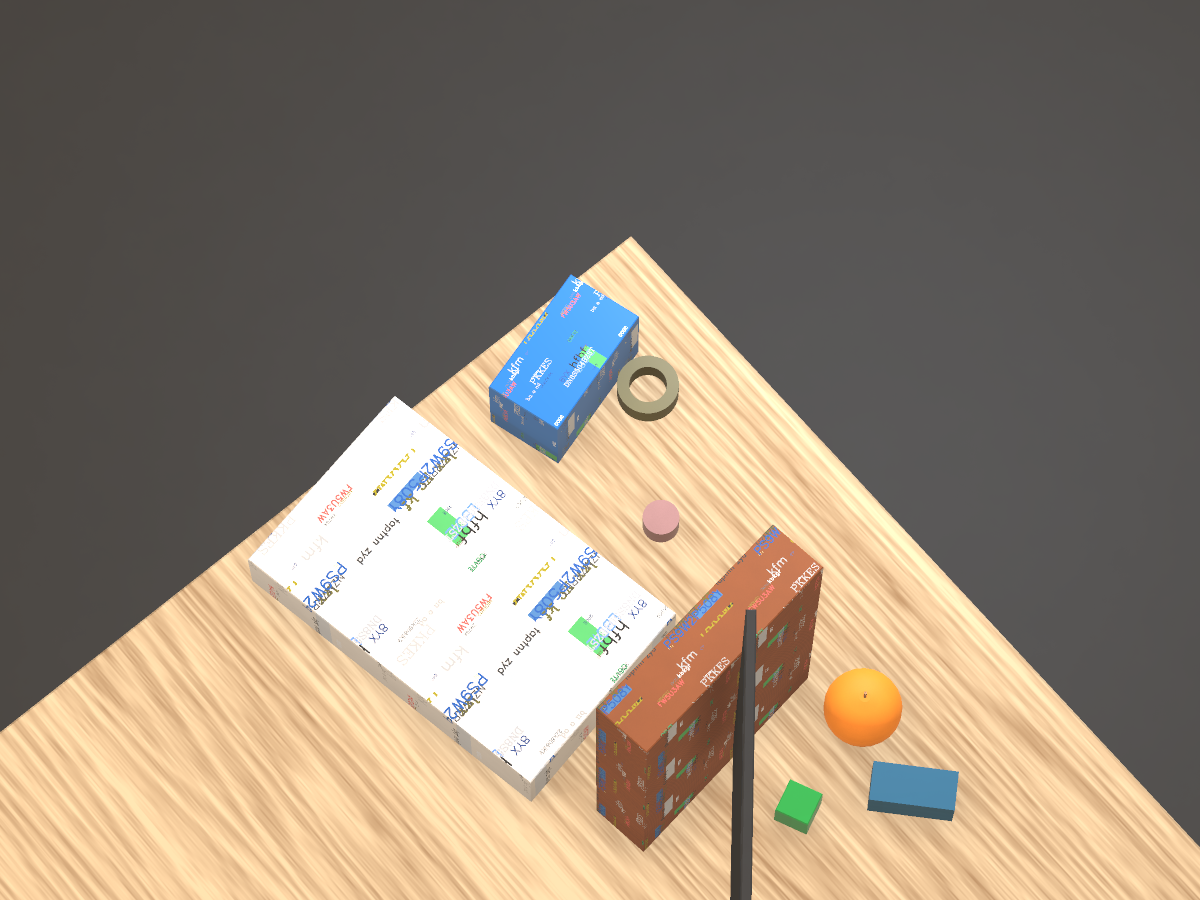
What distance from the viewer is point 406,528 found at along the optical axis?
371.1 centimetres

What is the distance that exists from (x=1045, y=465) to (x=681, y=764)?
41.47 inches

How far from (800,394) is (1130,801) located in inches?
36.92

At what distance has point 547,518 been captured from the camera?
3.71m

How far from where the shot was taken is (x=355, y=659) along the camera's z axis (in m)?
3.72

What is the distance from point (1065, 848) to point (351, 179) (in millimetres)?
1284

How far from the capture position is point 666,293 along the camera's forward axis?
3844 millimetres

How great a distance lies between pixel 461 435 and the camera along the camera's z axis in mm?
3799

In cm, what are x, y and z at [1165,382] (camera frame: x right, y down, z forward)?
(57.1, -6.8, 453.0)

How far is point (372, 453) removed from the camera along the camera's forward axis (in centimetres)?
373.4

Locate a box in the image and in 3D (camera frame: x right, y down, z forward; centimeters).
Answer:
[564,368], at (-3.0, -6.8, 373.3)

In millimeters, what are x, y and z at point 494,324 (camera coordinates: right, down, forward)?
(-107, -127, 4553)

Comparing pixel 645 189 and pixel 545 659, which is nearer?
pixel 545 659

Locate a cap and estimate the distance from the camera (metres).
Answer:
[660, 521], 3.750 metres

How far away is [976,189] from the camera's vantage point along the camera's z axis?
4605 mm

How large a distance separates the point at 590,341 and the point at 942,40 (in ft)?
3.44

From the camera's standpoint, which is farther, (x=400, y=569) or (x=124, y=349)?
(x=124, y=349)

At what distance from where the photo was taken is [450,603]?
368.8cm
